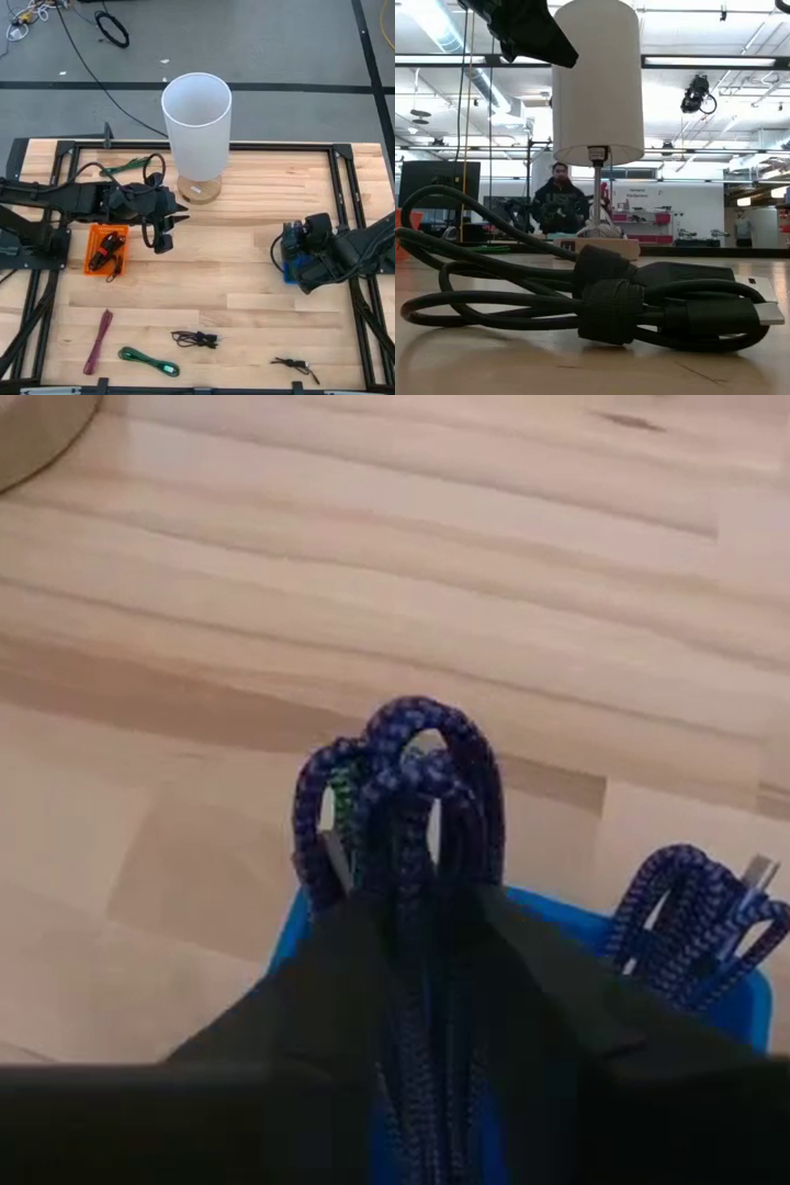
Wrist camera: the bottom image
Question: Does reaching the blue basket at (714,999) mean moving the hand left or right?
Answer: right

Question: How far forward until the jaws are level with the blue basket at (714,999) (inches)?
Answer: around 1.3 in

